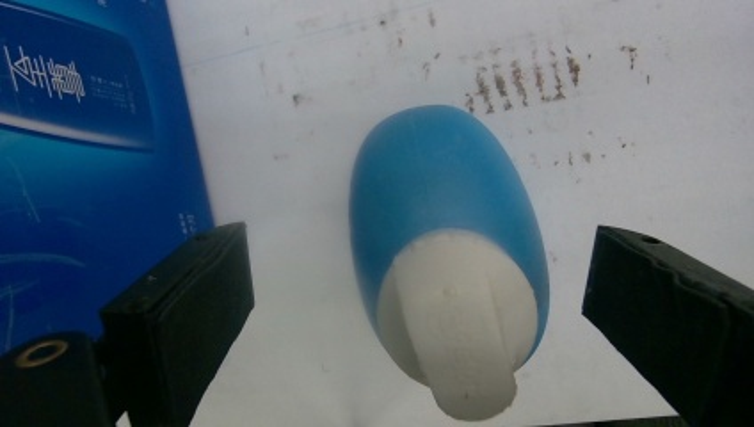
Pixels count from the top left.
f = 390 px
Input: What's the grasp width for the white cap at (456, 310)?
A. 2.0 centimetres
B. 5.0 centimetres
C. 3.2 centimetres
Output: C.
